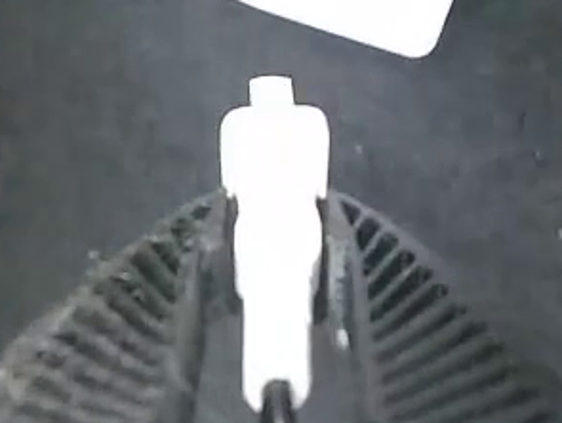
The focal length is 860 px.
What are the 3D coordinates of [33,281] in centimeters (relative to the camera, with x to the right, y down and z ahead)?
(-5.8, 1.6, 21.0)

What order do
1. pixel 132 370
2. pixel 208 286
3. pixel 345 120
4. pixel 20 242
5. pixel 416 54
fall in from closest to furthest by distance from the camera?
pixel 132 370, pixel 208 286, pixel 416 54, pixel 345 120, pixel 20 242

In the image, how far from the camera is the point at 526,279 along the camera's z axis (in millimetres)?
196

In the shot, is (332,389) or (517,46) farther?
(332,389)

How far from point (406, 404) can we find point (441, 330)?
0.043 ft

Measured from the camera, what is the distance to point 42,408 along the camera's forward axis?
92mm

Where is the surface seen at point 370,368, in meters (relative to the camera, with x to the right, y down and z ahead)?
(0.010, 0.017, 0.096)

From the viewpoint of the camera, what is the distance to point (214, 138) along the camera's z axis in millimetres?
186

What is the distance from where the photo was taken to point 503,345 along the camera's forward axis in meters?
0.097

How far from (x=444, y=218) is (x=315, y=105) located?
0.127 ft

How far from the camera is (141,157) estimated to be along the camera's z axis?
190 mm

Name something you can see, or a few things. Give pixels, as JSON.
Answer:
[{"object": "white plug", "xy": [271, 147]}]

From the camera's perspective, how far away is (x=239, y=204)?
0.434 feet

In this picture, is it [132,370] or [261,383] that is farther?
[261,383]

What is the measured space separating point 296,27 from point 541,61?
0.050 metres

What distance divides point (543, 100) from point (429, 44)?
32mm

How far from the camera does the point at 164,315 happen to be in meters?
0.105

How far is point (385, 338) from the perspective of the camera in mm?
100
